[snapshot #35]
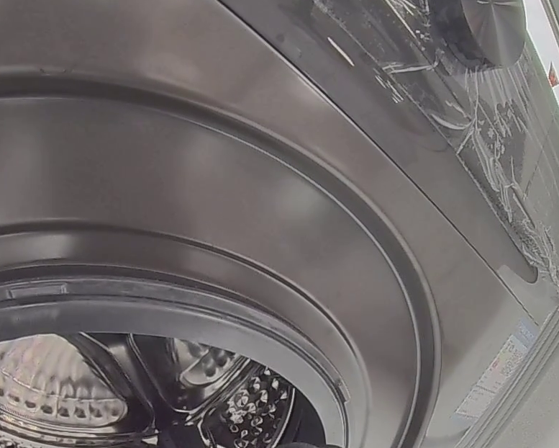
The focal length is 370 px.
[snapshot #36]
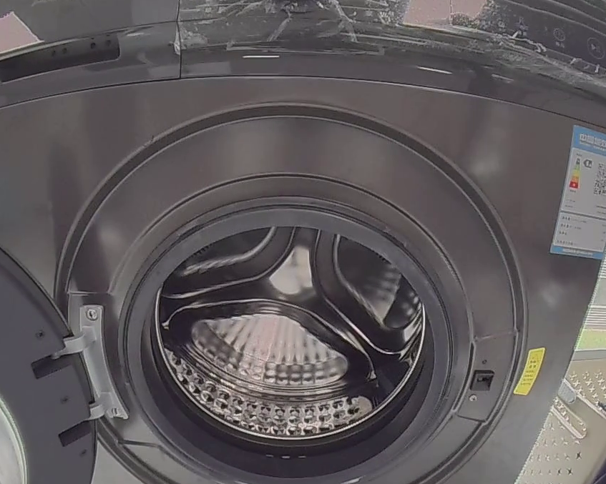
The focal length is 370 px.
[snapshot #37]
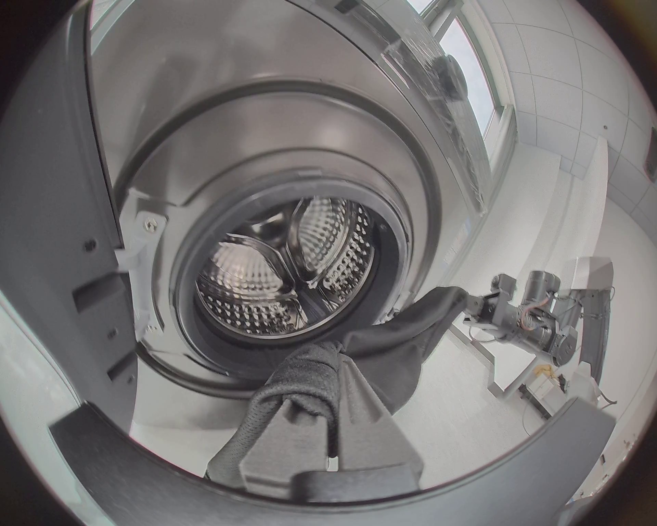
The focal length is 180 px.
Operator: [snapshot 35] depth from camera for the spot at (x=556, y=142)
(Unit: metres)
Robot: 0.213m.
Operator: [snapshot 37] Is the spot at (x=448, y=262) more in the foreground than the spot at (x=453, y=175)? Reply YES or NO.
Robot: NO.
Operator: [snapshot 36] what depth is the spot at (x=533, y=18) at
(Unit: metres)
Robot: 0.244m.
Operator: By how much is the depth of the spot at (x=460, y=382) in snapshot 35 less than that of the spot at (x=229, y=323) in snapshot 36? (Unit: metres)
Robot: 0.372m.
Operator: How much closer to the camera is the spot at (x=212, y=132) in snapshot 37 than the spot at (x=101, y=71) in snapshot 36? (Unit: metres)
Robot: 0.166m.
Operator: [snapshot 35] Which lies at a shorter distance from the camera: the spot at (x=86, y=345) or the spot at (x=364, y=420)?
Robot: The spot at (x=364, y=420).
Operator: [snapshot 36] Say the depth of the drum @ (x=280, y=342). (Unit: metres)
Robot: 0.636m.
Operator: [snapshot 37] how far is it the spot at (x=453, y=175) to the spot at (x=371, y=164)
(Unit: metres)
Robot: 0.147m.
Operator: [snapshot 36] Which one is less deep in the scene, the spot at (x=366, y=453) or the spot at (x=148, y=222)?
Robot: The spot at (x=148, y=222).
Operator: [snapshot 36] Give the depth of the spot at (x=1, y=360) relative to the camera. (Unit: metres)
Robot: 0.227m.
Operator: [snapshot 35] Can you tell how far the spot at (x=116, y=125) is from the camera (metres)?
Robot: 0.120m.
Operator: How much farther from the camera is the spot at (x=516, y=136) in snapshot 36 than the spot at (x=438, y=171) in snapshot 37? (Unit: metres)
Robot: 0.079m.
